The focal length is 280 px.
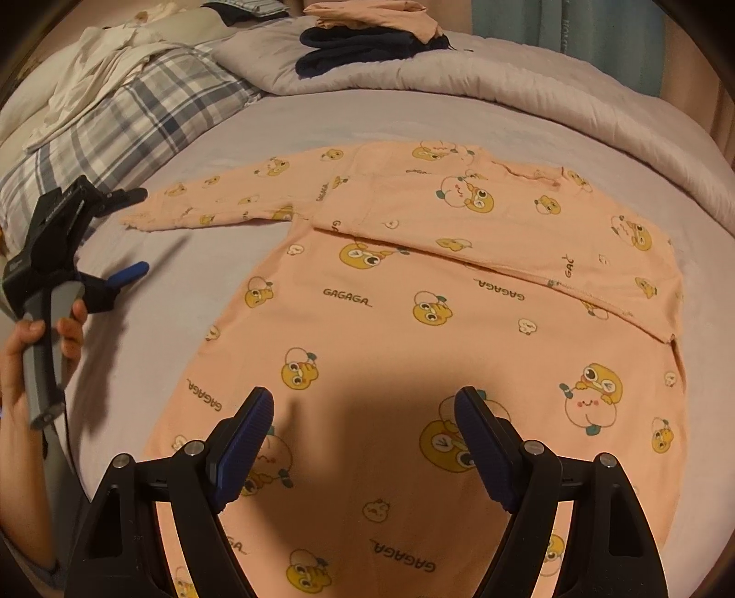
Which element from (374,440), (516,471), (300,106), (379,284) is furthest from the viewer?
(300,106)

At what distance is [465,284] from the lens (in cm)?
16.7

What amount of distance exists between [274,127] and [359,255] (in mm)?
357

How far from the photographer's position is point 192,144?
44.2cm

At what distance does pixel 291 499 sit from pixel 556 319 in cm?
17.6

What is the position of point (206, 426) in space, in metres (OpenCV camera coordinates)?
(-0.093, 0.065, 0.140)

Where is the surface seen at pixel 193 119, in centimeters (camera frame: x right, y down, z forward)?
(-36.9, -42.2, 41.7)

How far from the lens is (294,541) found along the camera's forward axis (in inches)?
4.03

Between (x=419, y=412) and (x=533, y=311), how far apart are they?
9.1 centimetres

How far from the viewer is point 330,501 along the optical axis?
0.369ft

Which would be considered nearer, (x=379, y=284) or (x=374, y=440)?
(x=374, y=440)

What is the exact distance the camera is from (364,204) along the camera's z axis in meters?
0.21

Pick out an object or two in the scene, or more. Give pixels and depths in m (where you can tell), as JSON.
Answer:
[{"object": "grey bed sheet", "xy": [137, 322], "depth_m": 0.198}, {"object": "grey quilt", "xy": [505, 77]}, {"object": "plaid pillow", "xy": [137, 110]}]

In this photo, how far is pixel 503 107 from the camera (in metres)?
0.33

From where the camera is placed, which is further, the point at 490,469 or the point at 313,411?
the point at 313,411

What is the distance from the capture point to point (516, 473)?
0.06 m

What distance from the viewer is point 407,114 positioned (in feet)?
1.09

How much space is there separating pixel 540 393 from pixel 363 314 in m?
0.11
